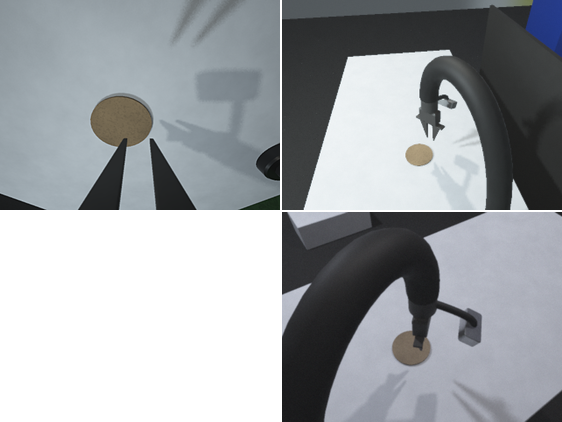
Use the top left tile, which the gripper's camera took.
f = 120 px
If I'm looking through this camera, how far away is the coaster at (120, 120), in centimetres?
18.4 cm.

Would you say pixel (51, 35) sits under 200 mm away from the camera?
Yes.

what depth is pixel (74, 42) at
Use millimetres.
138 mm.

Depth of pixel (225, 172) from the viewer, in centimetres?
25.3 cm.

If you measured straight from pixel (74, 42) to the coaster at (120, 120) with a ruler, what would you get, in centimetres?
11.8 cm.

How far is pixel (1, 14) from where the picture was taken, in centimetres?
12.5 cm.

